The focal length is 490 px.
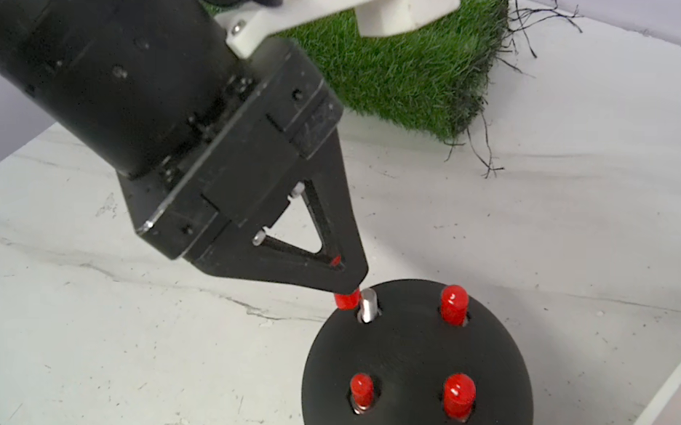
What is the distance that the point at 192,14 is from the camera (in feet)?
0.483

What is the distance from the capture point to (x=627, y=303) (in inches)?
13.60

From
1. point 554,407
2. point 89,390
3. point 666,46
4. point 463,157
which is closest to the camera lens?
point 554,407

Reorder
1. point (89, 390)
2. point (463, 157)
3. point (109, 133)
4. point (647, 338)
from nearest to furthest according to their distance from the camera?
point (109, 133)
point (647, 338)
point (89, 390)
point (463, 157)

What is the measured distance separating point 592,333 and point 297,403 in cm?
20.2

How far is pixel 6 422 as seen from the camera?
0.343 m

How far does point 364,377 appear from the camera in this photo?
20.6cm

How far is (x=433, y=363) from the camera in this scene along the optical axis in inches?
8.42

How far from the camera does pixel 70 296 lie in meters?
0.411

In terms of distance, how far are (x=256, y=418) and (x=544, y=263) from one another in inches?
9.18

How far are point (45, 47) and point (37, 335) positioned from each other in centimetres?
34.9

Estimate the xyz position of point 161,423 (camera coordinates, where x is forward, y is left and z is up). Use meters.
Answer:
(0.329, 0.129, -0.142)

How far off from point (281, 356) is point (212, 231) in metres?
0.229

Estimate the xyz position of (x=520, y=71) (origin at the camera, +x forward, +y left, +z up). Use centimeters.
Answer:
(50.3, -16.9, 12.3)

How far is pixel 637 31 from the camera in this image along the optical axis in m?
0.515

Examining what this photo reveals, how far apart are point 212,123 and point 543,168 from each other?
346 millimetres

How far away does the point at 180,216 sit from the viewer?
12.9 centimetres

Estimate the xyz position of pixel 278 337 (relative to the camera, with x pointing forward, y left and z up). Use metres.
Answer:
(0.360, 0.048, -0.089)

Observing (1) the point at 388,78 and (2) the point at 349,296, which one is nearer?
(2) the point at 349,296

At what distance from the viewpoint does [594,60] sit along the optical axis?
1.633ft

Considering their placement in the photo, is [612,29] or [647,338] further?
[612,29]

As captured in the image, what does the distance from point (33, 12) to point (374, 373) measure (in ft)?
0.567

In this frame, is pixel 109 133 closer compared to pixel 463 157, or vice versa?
pixel 109 133
